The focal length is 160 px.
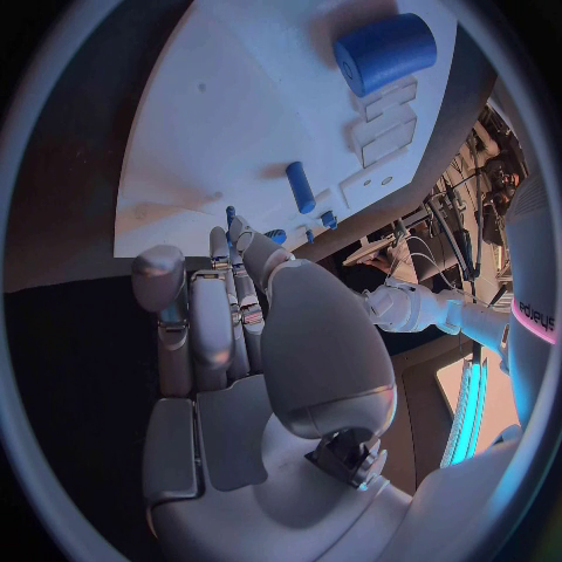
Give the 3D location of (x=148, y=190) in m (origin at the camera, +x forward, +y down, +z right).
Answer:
(0.090, -0.056, -0.099)

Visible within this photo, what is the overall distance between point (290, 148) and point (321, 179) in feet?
0.25

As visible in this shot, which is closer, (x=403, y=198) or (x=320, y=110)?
(x=320, y=110)

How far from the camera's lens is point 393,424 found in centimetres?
130.0

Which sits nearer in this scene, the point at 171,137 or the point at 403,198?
the point at 171,137

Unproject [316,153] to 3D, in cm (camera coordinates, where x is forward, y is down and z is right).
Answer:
(13.4, -10.1, 4.0)

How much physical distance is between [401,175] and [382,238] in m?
1.53

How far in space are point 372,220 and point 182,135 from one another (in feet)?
1.82

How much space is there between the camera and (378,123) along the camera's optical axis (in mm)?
96

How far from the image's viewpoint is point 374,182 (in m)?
0.21

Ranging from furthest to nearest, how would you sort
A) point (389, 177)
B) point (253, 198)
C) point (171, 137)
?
point (389, 177), point (253, 198), point (171, 137)

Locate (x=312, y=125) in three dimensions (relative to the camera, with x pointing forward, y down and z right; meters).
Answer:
(0.104, -0.102, 0.029)

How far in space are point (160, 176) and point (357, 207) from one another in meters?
0.34

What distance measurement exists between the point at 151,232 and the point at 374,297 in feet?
1.35

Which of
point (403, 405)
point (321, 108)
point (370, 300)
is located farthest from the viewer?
point (403, 405)

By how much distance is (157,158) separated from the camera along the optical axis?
73 millimetres

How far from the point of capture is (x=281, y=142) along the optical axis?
107 mm

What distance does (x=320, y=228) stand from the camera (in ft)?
1.16

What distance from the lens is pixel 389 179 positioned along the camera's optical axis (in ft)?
0.69

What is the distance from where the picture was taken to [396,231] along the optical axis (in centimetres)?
120.7

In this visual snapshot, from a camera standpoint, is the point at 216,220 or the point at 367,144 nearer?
the point at 367,144

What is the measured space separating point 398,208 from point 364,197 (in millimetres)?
311

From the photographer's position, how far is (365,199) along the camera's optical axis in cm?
26.8
